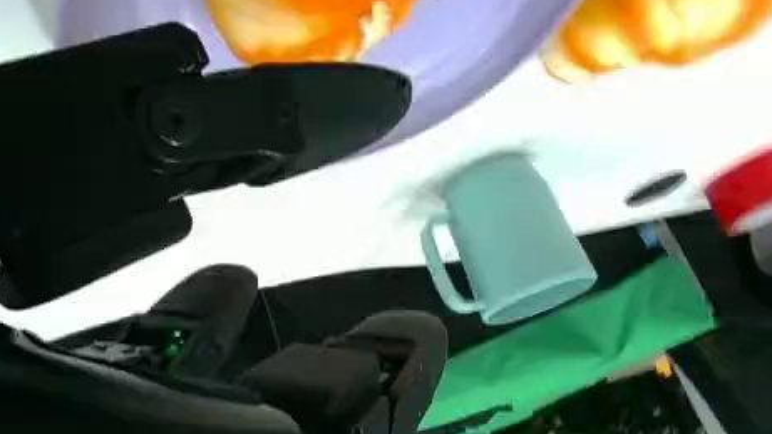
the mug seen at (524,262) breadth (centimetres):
10
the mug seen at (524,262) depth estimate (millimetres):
422
